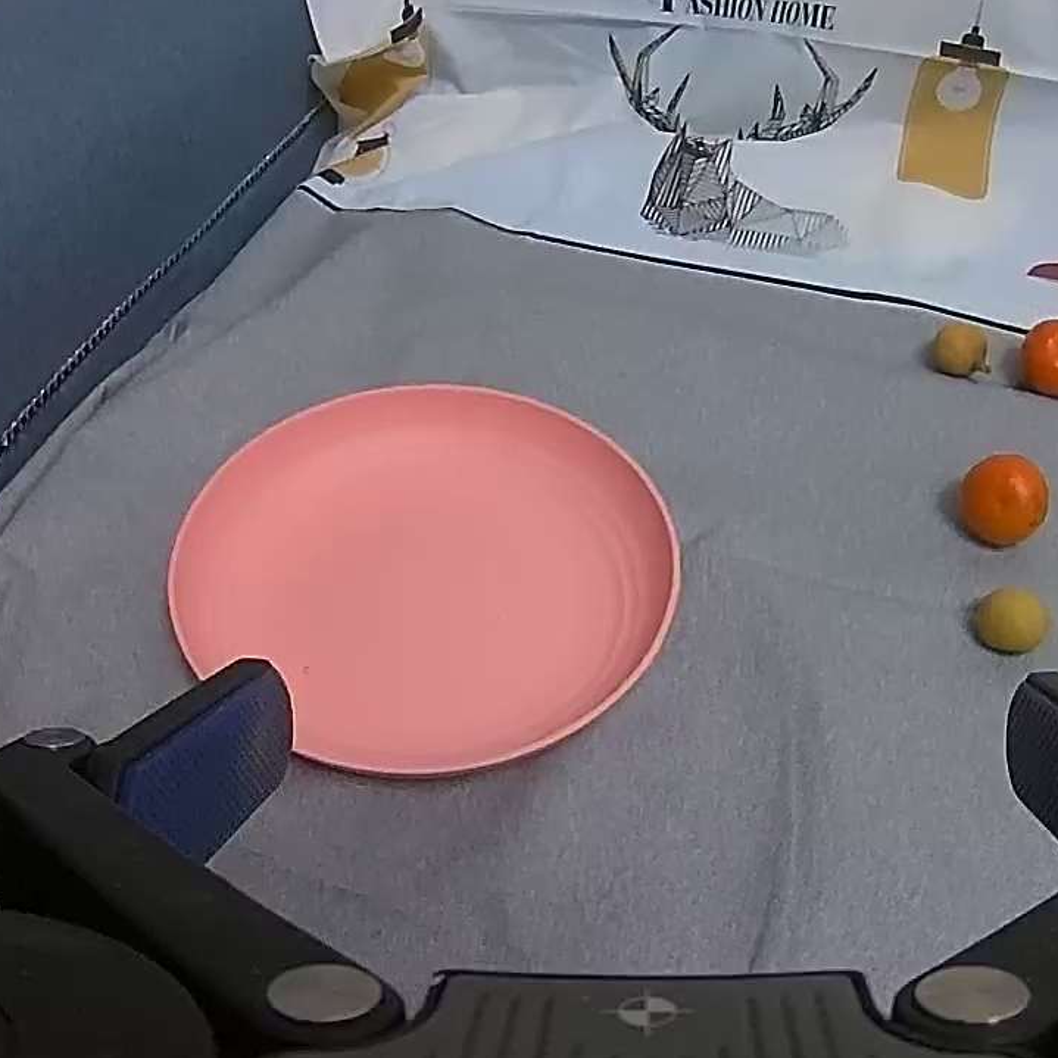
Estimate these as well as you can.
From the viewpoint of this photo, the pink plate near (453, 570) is 438 mm away.
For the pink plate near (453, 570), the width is 200 mm.
